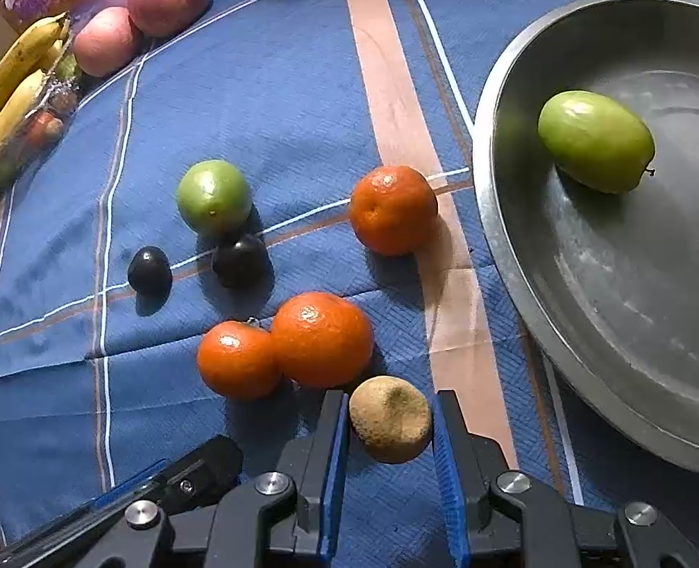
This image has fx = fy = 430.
Question: I want to know how far the spot at (544, 216) is from the camera. Round it. Use a full sentence.
Answer: Looking through the camera, the spot at (544, 216) is about 6 inches away.

Question: distance camera the spot at (232, 201)
Round it. Use a full sentence.
Answer: From where the picture was taken, the spot at (232, 201) is about 7 inches away.

Question: For the spot at (196, 473) and the spot at (151, 519), how much farther from the camera is the first? Round it. Use a full sentence.
Answer: Along the depth axis, the spot at (196, 473) lies beyond the spot at (151, 519) by 3 inches.

